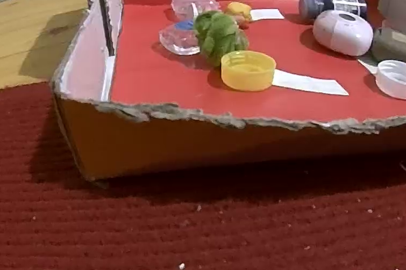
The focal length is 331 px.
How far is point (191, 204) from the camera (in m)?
0.13
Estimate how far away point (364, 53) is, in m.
0.22
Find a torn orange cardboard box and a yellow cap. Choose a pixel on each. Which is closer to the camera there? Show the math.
Torn orange cardboard box: pixel (256, 145), depth ~ 11.6 cm
Yellow cap: pixel (248, 71), depth ~ 17.4 cm
Compare the depths: 11.6 < 17.4
Closer to the camera: torn orange cardboard box
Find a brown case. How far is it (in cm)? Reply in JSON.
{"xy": [402, 49], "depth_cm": 18.9}
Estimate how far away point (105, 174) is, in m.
0.13
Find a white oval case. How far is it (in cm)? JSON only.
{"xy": [343, 33], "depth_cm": 19.7}
